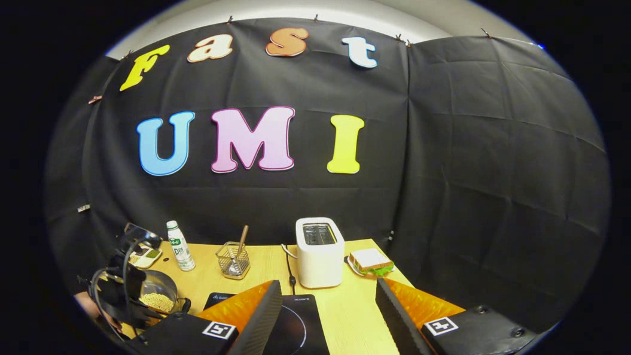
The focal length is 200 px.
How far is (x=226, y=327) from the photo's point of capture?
0.058 meters

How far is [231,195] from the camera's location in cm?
81.9

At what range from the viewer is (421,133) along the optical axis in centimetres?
92.1

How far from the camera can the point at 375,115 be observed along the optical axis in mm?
963

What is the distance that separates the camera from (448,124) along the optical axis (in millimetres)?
764

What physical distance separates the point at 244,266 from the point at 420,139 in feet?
3.519

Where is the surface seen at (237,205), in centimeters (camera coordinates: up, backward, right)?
(-13.7, -83.0, -36.7)

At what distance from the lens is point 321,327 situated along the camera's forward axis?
26.7 cm

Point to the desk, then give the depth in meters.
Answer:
(355, 330), 0.291 meters

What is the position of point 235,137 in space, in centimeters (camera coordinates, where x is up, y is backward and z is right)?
(20.9, -79.5, -36.1)

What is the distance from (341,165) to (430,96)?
27.62 inches

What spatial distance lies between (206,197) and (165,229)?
31.7 centimetres

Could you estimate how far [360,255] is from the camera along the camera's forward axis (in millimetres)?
572

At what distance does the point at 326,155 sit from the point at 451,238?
0.778 metres

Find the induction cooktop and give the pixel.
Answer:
(295,349)

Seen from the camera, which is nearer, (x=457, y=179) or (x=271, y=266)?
(x=271, y=266)

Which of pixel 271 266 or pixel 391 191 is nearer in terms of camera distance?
pixel 271 266

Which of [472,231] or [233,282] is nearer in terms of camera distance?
[233,282]

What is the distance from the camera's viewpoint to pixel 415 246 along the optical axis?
897 millimetres
